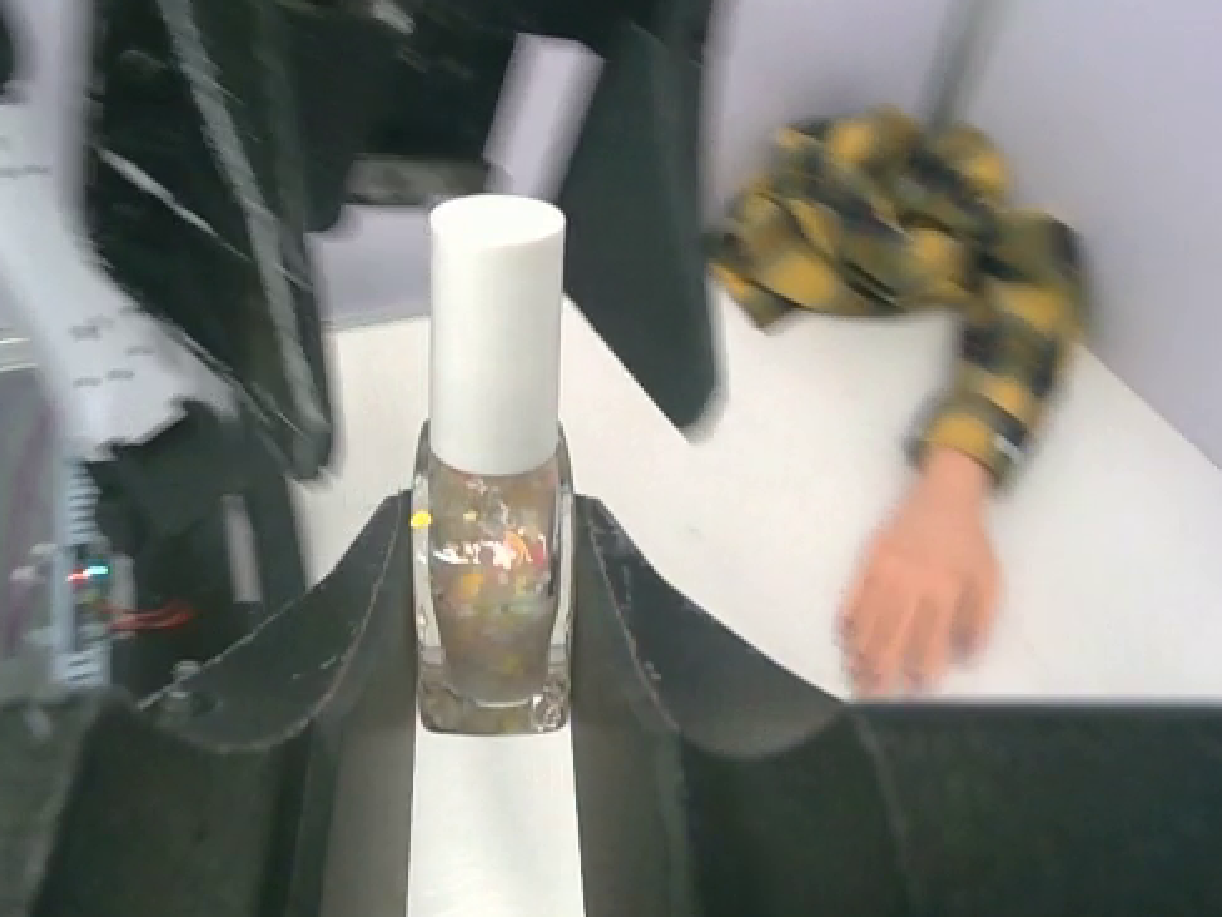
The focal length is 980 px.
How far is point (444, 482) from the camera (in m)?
0.122
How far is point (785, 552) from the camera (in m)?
0.695
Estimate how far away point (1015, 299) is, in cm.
82.5
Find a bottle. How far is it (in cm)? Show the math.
Position in the image: (494, 499)
Endpoints: (493, 196), (493, 732)
Span in pixels = 732 - 196 = 536 px
True span: about 6.9 cm
Distance from the camera = focal length * true span / span in pixels = 980 * 6.9 / 536 = 12.6 cm
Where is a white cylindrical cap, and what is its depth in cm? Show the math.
Position in the image: (494, 244)
Endpoints: (495, 475), (498, 196)
Span in pixels = sqrt((498 - 495)^2 + (475 - 196)^2) = 279 px
True span: about 3.3 cm
Distance from the camera = focal length * true span / span in pixels = 980 * 3.3 / 279 = 11.6 cm
